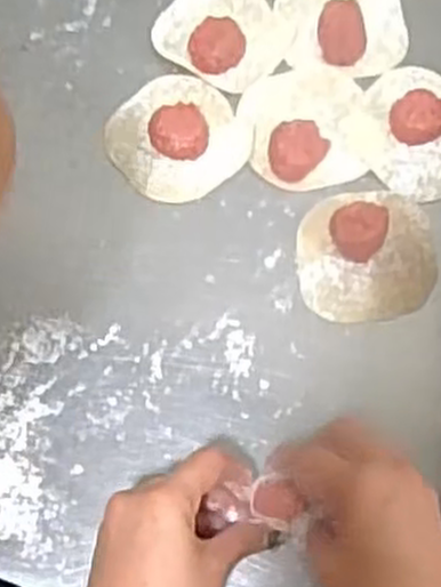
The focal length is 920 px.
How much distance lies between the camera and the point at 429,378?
1.717ft

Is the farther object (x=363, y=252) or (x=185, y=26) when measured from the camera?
(x=185, y=26)

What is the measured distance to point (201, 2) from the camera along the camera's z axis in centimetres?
60.9

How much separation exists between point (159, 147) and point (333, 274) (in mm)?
130

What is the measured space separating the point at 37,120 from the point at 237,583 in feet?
1.010

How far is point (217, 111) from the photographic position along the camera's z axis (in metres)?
0.583

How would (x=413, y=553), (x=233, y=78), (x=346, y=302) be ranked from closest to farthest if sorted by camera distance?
(x=413, y=553) < (x=346, y=302) < (x=233, y=78)

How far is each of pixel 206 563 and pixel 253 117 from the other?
283 mm

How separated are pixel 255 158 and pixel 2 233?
16.1cm

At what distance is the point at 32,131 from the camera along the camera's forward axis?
581 millimetres

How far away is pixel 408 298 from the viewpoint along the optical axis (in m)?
0.540

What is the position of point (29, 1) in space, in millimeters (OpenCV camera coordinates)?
(-126, -192, 616)

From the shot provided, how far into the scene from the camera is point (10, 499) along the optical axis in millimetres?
505

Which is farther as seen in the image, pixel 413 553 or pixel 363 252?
pixel 363 252

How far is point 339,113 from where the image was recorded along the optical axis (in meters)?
0.578

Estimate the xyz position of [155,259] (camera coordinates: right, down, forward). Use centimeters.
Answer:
(-3.9, -2.0, 55.1)

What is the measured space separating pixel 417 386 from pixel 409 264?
0.075 meters

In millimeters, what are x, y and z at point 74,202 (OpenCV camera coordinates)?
(-89, -55, 567)

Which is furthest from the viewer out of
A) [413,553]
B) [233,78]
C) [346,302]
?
[233,78]

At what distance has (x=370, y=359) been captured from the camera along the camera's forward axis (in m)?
0.527

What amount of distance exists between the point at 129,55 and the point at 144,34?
0.70 inches

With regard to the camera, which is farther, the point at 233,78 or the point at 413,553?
the point at 233,78

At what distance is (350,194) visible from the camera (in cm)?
56.2
